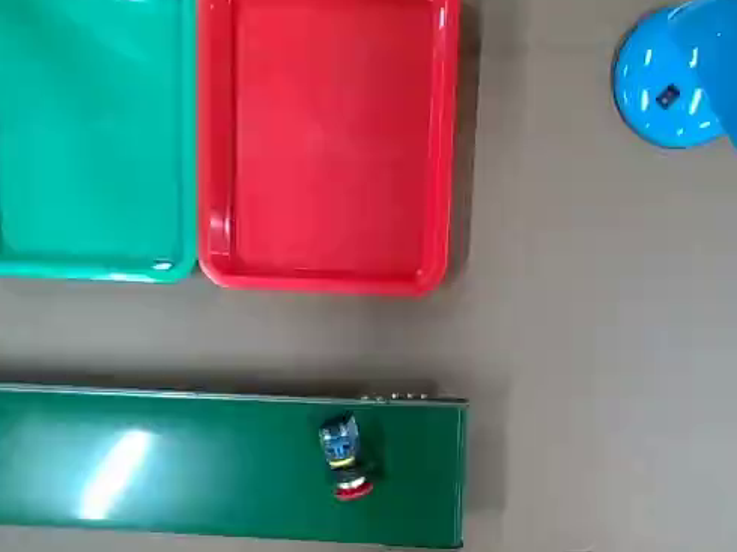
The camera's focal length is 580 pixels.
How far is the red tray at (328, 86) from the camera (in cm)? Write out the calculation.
Actual size ~ 25.9 cm
Edges: (199, 142), (451, 142)
Size in the image = 451 - 199 = 252 px
Depth = focal length * actual size / size in the image = 580 * 25.9 / 252 = 59.6 cm
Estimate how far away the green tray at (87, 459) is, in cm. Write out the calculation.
Actual size ~ 14.8 cm
Edges: (201, 532), (206, 394)
Size in the image = sqrt((206 - 201)**2 + (532 - 394)**2) = 138 px
Depth = focal length * actual size / size in the image = 580 * 14.8 / 138 = 62.2 cm
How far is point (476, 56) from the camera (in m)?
0.60
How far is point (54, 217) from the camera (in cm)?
64.1
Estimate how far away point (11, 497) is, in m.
0.61
